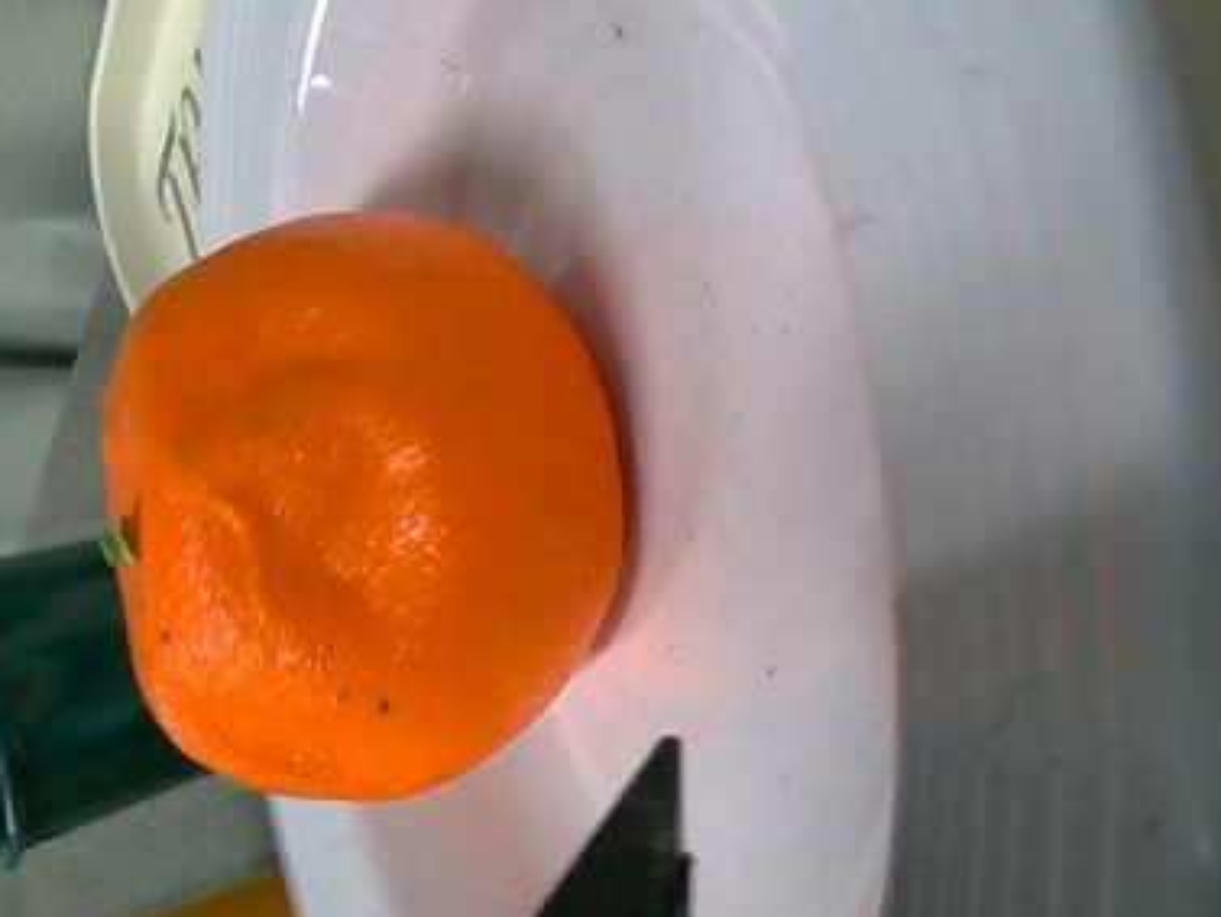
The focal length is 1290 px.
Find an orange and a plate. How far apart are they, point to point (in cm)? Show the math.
Orange: pixel (364, 461), depth ≈ 13.8 cm
Plate: pixel (940, 915), depth ≈ 7.8 cm
Gap in the image plane ≈ 5.8 cm
Depth gap = 13.8 − 7.8 = 6.0 cm
Total distance = √(gap in the image plane² + depth gap²) = √(5.8² + 6.0²) = 8.3 cm
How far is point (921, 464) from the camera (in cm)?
7.5
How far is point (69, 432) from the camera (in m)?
0.415
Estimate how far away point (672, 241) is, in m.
0.148
